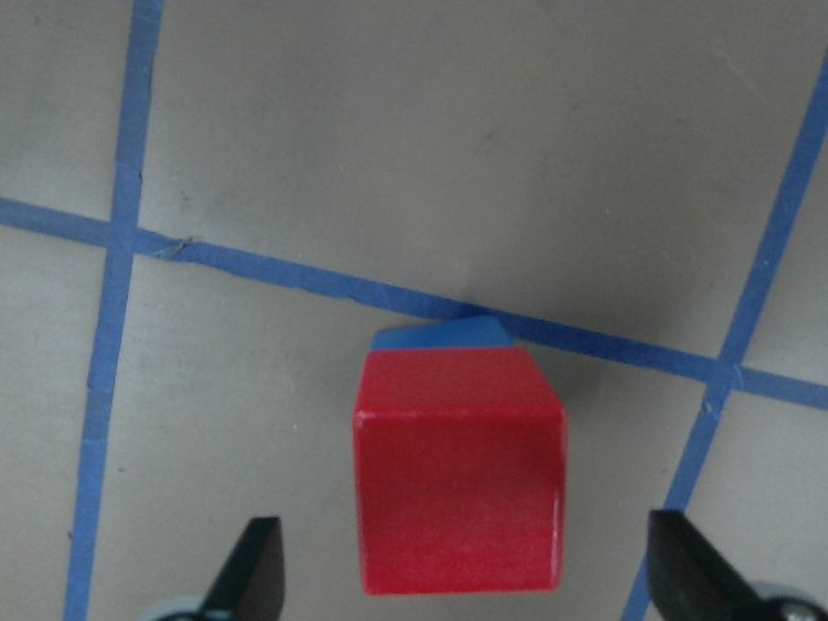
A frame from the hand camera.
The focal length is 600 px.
> Could you tell me whether the red block near <461, 427> would fit into a gap 80 millimetres wide? Reply YES or NO.
YES
> Say the depth of the red block near <461, 427>. A rough figure will do.
138 millimetres
